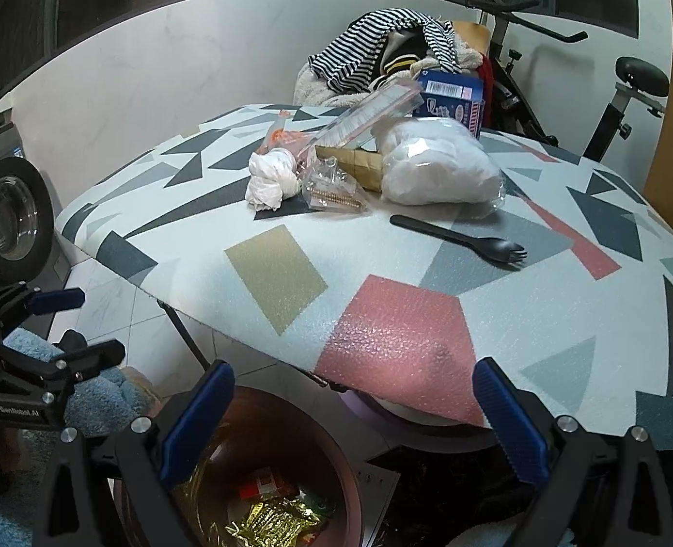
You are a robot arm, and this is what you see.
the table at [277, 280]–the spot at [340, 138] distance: 16.7 centimeters
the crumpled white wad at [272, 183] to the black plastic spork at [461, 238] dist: 15.0 centimeters
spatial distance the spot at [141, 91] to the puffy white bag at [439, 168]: 122.0 centimeters
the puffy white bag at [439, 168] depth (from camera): 20.1 centimeters
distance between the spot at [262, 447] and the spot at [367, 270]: 33.7 centimeters
